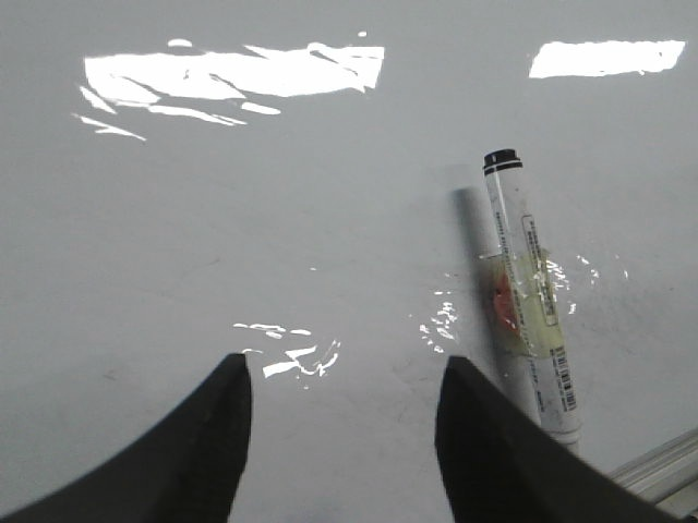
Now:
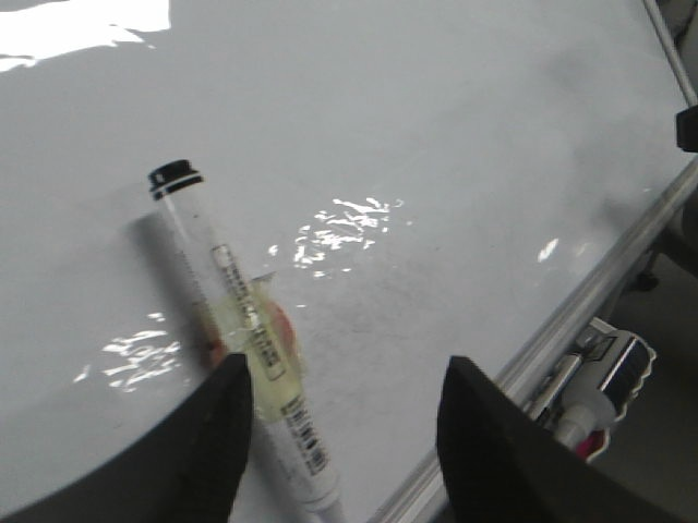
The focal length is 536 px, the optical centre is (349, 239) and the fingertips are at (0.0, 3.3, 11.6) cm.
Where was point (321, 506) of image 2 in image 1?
[564, 439]
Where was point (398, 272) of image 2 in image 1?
[635, 296]
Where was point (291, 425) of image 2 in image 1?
[555, 365]
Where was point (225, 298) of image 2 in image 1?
[524, 253]
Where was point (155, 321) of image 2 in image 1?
[457, 264]
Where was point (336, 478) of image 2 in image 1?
[579, 424]
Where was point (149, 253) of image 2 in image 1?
[462, 215]
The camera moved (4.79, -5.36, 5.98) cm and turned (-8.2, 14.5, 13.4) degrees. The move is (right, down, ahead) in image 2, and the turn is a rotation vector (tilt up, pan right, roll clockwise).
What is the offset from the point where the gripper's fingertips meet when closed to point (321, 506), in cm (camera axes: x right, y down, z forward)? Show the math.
Match in image 1: (564, 439)
Lens distortion: small
With the camera's turn undone = (564, 439) rotated by (8.2, -14.5, -13.4) degrees = (442, 311)
Disparity in y = 311 - 506 = -195 px
Pixels from centre = 311 - 239 = 72 px
Depth = (focal length × move down - pixels from centre × move ahead) / disparity = (536 × (-5.36) - 72 × 5.98) / (-195) = (-2872.96 - 430.56) / (-195) = -3303.52 / (-195) = 16.9 cm
Right of the camera = (x - centre x) × depth / focal length = (321 - 349) × 16.9 / 536 = -0.9 cm
Down from the camera = (y - centre y) × depth / focal length = (506 - 239) × 16.9 / 536 = 8.4 cm
Offset = (right, down, depth) - fingertips = (-0.9, 8.4, 16.9) - (0.0, 3.3, 11.6) = (-0.9, 5.1, 5.3) cm
Would the fingertips close on that exact spot? no
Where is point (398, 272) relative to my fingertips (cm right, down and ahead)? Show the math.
Match in image 1: (635, 296)
Lens distortion: small
With the camera's turn undone = (635, 296) rotated by (8.2, -14.5, -13.4) degrees = (476, 171)
Disparity in y = 171 - 272 = -101 px
Pixels from centre = 171 - 239 = -68 px
Depth = (focal length × move down - pixels from centre × move ahead) / disparity = (536 × (-5.36) - (-68) × 5.98) / (-101) = (-2872.96 - (-406.64)) / (-101) = -2466.32 / (-101) = 24.4 cm
Right of the camera = (x - centre x) × depth / focal length = (398 - 349) × 24.4 / 536 = 2.2 cm
Down from the camera = (y - centre y) × depth / focal length = (272 - 239) × 24.4 / 536 = 1.5 cm
Offset = (right, down, depth) - fingertips = (2.2, 1.5, 24.4) - (0.0, 3.3, 11.6) = (2.2, -1.8, 12.8) cm
Would the fingertips close on that exact spot? no
